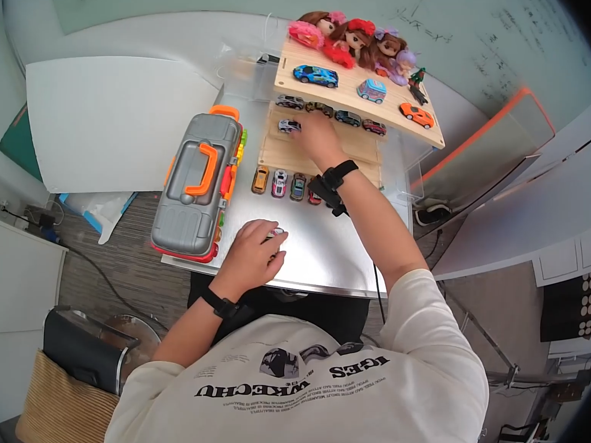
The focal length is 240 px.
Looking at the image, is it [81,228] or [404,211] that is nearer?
[404,211]

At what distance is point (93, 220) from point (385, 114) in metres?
1.416

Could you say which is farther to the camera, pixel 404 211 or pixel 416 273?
pixel 404 211

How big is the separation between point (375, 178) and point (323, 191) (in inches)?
8.98

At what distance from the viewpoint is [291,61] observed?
0.323 m

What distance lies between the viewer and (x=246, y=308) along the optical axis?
42.8 centimetres

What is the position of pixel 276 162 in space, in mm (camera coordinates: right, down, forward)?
(-45, -139, 543)

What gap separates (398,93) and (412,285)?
0.345 meters

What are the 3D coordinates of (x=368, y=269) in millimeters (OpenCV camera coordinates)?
(173, 112, 527)

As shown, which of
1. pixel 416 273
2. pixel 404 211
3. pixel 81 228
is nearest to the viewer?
pixel 416 273

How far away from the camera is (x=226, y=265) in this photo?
1.350 ft

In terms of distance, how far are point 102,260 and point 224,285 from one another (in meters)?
1.087

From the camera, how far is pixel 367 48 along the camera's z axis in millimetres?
336

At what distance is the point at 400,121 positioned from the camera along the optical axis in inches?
13.65

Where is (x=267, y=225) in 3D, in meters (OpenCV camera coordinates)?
(-0.055, 0.008, 0.453)

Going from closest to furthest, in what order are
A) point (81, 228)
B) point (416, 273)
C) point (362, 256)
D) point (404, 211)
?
point (416, 273) < point (362, 256) < point (404, 211) < point (81, 228)

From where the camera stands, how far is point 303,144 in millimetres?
416

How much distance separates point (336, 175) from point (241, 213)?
0.218 meters

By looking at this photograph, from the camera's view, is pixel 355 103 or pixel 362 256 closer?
pixel 355 103

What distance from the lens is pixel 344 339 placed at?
1.818ft

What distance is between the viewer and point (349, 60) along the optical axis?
340 millimetres

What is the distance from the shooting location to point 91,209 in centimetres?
94.9

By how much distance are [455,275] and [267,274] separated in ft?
5.213
